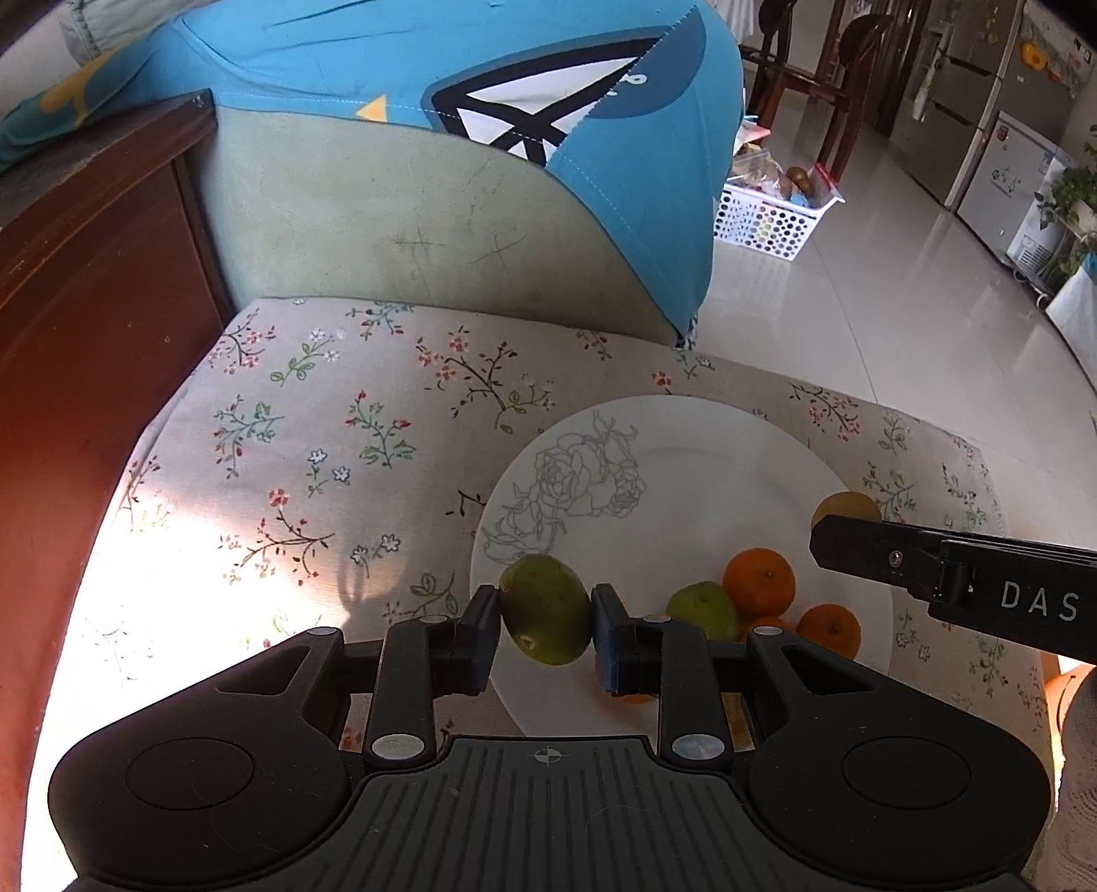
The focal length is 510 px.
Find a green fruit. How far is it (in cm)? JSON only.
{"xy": [546, 608], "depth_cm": 13.8}
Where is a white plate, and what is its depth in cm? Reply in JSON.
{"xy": [645, 493], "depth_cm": 24.7}
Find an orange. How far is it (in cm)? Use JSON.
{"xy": [760, 580], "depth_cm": 20.0}
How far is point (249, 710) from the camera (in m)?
0.06
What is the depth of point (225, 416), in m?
0.25
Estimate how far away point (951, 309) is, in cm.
118.0
